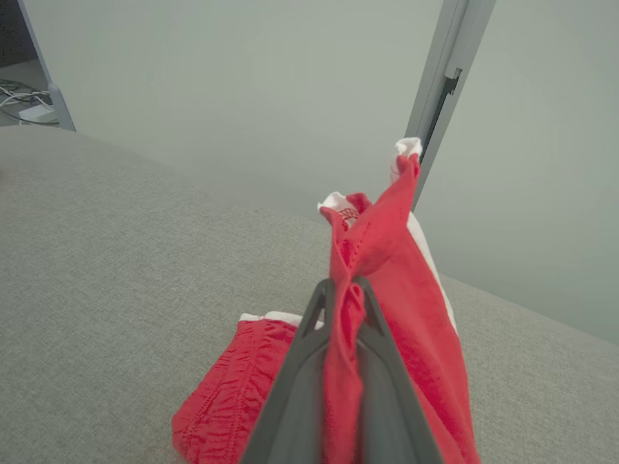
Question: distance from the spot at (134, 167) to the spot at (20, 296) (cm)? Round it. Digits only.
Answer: 22

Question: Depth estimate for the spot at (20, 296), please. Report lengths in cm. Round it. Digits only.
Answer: 24

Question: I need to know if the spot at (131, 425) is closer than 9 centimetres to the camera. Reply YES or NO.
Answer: NO

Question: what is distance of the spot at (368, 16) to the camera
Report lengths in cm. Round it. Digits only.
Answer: 48

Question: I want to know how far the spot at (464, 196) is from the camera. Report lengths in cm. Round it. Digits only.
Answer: 52

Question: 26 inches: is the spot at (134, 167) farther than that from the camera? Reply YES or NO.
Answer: NO

